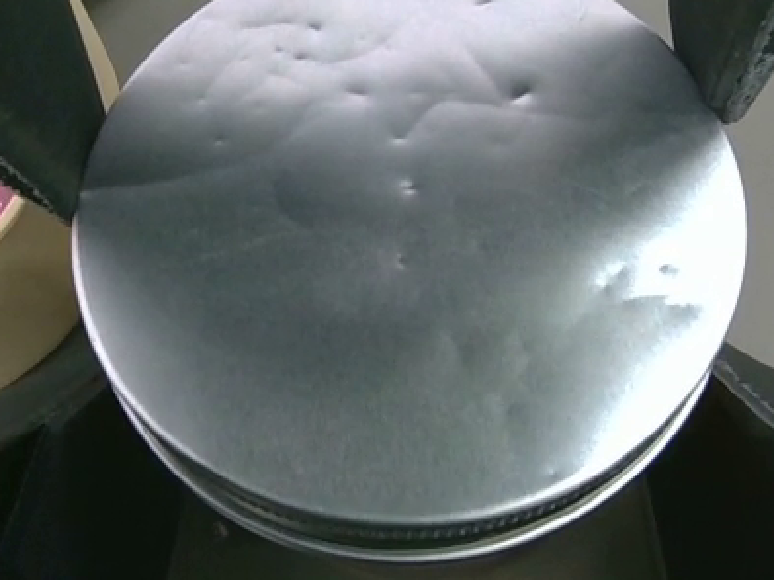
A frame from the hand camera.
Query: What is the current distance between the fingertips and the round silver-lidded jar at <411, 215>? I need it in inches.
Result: 2.6
